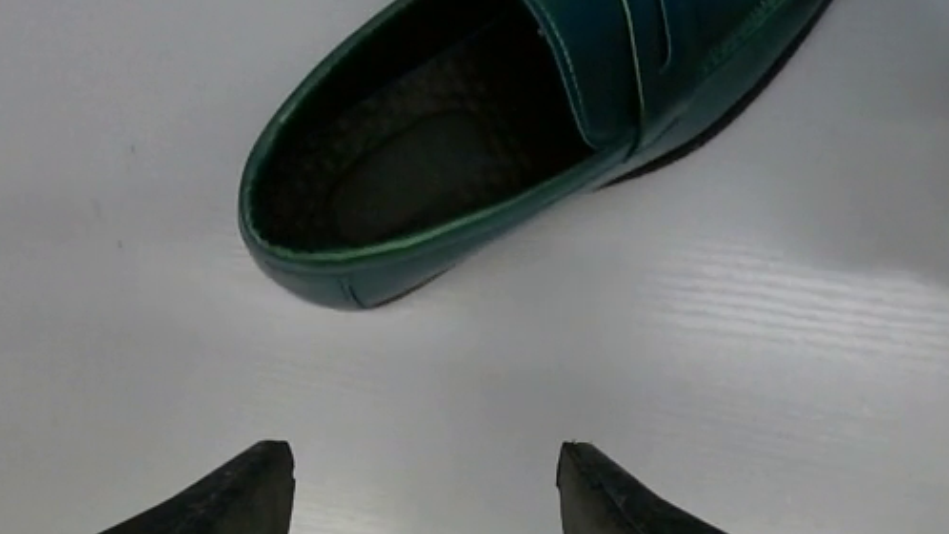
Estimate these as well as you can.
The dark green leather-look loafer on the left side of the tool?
no

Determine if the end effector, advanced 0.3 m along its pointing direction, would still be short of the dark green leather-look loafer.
no

